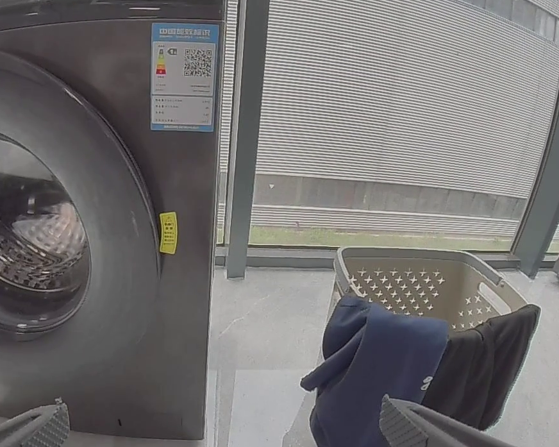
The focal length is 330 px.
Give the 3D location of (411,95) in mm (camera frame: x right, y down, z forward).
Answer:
(500, -474, 1197)

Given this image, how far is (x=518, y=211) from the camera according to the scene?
5.089 feet

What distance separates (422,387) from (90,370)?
504 millimetres

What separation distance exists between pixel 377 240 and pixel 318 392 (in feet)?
3.152

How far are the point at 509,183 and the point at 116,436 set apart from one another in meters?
1.801

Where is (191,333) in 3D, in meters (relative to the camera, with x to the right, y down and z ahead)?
(-0.122, 0.158, 0.450)

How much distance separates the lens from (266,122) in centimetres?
113.4

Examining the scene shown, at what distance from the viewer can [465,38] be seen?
1143 millimetres

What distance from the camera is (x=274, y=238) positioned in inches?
52.14

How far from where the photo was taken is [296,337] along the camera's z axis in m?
0.938

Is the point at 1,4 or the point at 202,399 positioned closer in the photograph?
the point at 1,4

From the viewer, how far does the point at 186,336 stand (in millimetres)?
450

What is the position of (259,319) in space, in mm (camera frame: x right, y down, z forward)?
(-57, 290, 988)

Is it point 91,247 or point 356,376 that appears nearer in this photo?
point 91,247

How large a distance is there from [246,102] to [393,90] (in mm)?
582

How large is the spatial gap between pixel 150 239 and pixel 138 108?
0.138m

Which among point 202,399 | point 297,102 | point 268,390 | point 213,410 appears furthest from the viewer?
point 297,102

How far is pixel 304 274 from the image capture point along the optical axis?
49.87 inches

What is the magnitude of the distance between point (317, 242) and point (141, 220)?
109.5cm

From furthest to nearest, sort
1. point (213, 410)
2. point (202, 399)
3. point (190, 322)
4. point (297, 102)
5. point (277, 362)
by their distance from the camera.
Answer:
point (297, 102) → point (277, 362) → point (213, 410) → point (202, 399) → point (190, 322)

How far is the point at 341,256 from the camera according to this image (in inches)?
26.09

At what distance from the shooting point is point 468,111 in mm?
1273

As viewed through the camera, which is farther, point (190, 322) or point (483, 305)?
point (483, 305)
